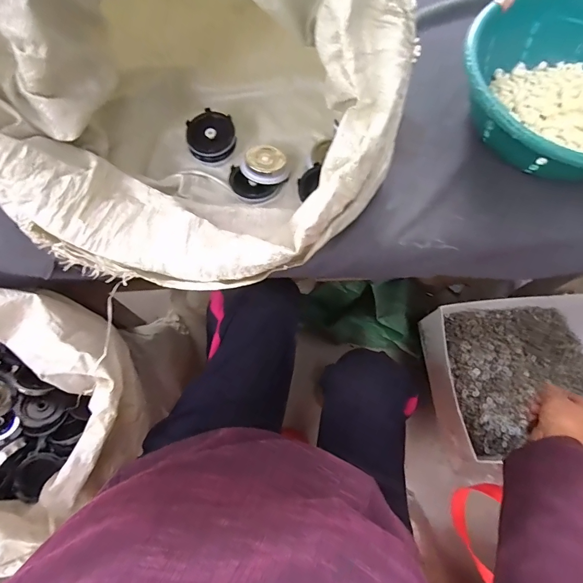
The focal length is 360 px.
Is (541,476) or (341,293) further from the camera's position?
(341,293)

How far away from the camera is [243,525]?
241mm

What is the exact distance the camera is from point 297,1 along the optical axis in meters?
0.318

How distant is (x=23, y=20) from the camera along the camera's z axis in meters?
0.278

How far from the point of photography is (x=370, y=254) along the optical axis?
423 millimetres

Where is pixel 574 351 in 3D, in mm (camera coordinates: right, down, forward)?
(552, 117, 708)

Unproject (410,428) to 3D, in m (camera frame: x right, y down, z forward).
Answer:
(0.268, 0.308, 0.817)

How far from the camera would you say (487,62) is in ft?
1.571

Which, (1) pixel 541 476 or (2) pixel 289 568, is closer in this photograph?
(2) pixel 289 568

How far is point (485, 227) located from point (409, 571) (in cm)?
35.6

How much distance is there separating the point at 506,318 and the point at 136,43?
2.611 ft

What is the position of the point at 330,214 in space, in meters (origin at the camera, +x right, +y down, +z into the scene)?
(0.032, -0.064, 0.303)

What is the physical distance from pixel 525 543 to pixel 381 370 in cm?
21.9

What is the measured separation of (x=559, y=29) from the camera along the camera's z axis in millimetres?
469

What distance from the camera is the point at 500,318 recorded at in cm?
72.5

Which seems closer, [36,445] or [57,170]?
[57,170]

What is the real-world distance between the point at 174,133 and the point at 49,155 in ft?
0.507

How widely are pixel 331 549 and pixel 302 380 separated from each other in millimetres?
507

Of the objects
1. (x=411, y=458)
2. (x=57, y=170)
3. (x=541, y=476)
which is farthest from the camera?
(x=411, y=458)

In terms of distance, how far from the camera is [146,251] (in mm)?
366

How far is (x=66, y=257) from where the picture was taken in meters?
0.365

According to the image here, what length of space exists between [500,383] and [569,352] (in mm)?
173

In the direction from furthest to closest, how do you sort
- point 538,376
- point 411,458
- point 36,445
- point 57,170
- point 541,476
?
point 411,458
point 538,376
point 36,445
point 541,476
point 57,170
